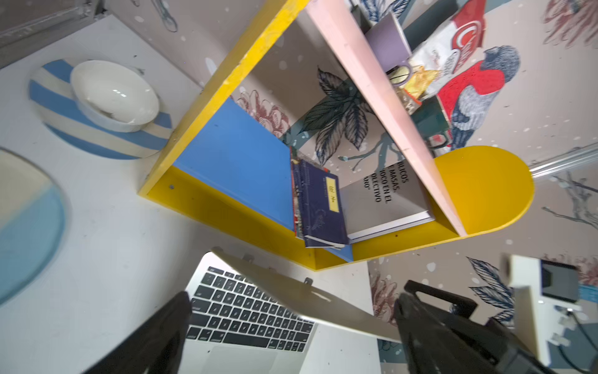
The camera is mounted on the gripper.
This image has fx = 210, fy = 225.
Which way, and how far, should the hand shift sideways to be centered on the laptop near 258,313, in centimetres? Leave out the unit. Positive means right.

-6

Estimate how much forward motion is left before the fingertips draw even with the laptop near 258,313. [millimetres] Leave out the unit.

166

